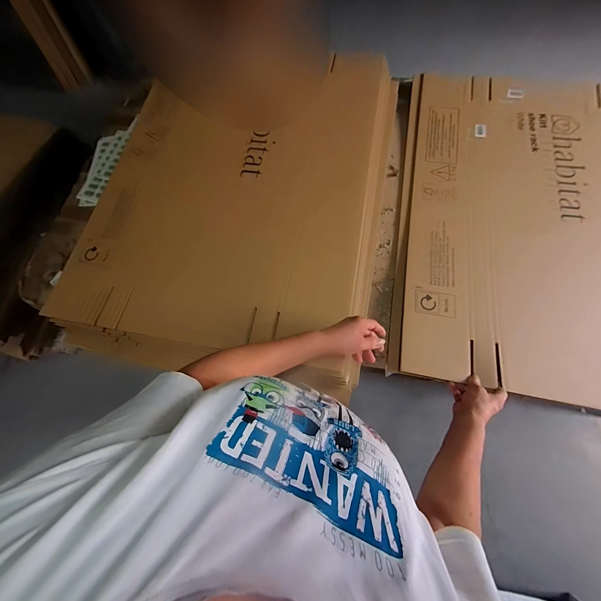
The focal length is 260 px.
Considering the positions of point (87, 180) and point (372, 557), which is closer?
point (372, 557)

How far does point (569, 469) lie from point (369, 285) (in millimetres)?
1610

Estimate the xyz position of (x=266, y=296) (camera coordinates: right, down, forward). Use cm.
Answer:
(-8.0, -1.0, 62.4)

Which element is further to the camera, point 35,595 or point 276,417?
point 276,417

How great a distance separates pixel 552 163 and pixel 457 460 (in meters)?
0.932

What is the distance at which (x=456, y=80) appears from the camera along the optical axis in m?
0.936

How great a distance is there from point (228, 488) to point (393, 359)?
0.523 metres

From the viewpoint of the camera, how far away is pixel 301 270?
0.634m

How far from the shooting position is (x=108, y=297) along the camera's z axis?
672mm

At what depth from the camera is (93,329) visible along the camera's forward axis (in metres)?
0.660

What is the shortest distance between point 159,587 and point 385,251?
2.434 feet

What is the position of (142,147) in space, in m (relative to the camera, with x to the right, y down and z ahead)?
(-0.499, -0.485, 0.829)

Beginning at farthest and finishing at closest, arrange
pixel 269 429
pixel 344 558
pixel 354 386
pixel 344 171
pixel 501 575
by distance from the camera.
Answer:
1. pixel 501 575
2. pixel 344 171
3. pixel 354 386
4. pixel 269 429
5. pixel 344 558

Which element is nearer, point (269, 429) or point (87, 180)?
point (269, 429)

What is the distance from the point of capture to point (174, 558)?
147mm

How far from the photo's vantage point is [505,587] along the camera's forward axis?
43.61 inches

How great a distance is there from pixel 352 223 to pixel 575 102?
927mm

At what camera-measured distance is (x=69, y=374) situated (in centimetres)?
174.8

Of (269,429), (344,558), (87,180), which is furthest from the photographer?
(87,180)

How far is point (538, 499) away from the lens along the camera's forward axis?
135.0cm

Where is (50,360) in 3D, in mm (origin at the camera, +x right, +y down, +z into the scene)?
(-1626, 392, 1705)

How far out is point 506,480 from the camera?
1444 millimetres

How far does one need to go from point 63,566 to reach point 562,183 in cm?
120.7
